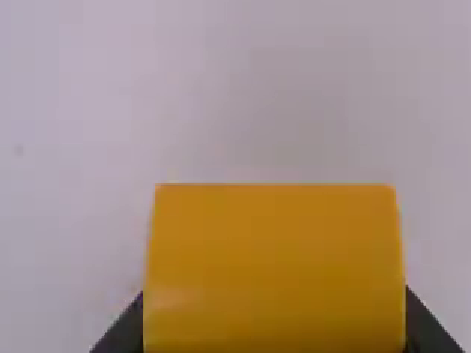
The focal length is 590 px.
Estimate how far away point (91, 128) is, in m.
0.196
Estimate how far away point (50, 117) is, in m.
0.195
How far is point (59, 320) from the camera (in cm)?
19.9
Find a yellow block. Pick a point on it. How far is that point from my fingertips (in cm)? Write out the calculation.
Where the fingertips would meet: pixel (281, 319), depth ~ 9.5 cm
Yellow block: pixel (273, 310), depth ~ 7.3 cm
Ahead = object depth - fingertip depth = 7.3 - 9.5 = -2.2 cm
Right of the fingertips ~ -0.1 cm
Down from the fingertips ~ -0.9 cm
Straight-line distance = sqrt(ahead**2 + right**2 + down**2) = sqrt((-2.2)**2 + (-0.1)**2 + (-0.9)**2) = 2.4 cm
